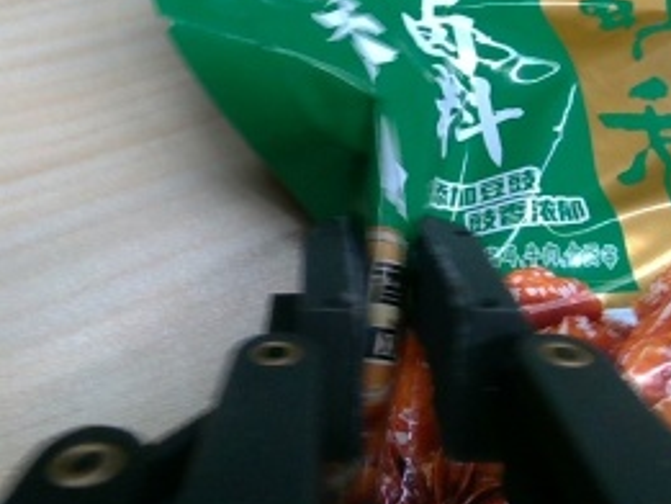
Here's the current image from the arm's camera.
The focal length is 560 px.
**which is nearer, pixel (x=24, y=204) or pixel (x=281, y=361)
[a] pixel (x=281, y=361)
[b] pixel (x=24, y=204)**
[a]

**Check: pixel (x=114, y=312) nearer than 6 cm to camera?
[a] Yes
[b] No**
[b]

**how far is pixel (x=559, y=150) from pixel (x=24, y=204) in real life
[a] 36 cm
[b] 12 cm
[c] 20 cm**
[b]

**From the camera, how far is pixel (x=155, y=196)?
[a] 6 cm
[b] 13 cm**
[b]

**Which is at a greater distance from the camera, pixel (x=86, y=351) or pixel (x=24, y=11)?
[a] pixel (x=86, y=351)
[b] pixel (x=24, y=11)**
[b]

